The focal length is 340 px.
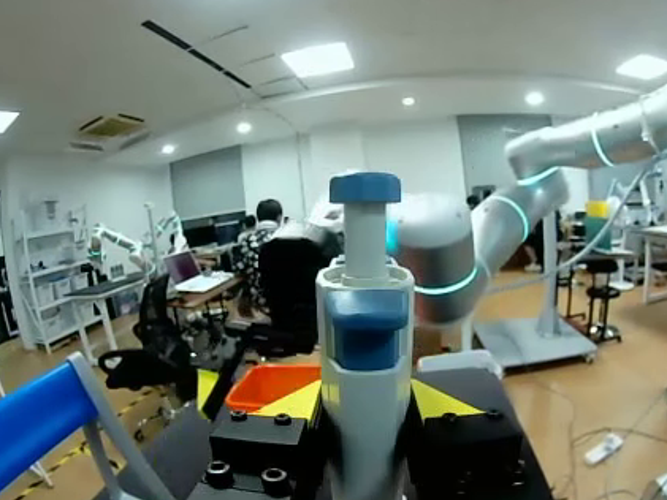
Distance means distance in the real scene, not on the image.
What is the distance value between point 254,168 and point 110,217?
8.611ft

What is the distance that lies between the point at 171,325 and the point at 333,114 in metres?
3.799

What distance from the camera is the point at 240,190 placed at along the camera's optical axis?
5.720 metres

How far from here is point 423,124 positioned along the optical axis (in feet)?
16.433

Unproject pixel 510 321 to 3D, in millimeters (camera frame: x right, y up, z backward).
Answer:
(1465, -600, -2474)

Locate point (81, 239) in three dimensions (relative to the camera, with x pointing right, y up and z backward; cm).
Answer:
(-370.3, 17.5, -390.9)

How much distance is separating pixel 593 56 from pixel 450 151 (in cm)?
286.6

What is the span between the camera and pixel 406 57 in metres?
2.987

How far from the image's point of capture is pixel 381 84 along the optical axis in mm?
3514

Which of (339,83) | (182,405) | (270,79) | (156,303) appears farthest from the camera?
(339,83)

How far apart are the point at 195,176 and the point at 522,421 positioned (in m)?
6.149

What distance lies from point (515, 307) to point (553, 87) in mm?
2869

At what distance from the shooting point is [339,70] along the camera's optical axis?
322.3cm

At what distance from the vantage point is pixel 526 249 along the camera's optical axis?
181.93 inches

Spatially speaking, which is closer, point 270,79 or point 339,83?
point 270,79

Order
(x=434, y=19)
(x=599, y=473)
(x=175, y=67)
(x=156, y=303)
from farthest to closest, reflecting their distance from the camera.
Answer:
(x=175, y=67) > (x=434, y=19) > (x=156, y=303) > (x=599, y=473)

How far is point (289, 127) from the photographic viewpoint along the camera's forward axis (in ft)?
16.352

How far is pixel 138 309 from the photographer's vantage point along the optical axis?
15.297ft

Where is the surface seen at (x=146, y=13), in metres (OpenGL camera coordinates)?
(-1.264, 1.542, -1.536)

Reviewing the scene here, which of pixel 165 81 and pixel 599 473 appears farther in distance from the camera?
pixel 165 81

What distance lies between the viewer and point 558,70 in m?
2.900

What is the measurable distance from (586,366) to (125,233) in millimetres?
6163

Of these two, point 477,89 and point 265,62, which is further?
point 477,89
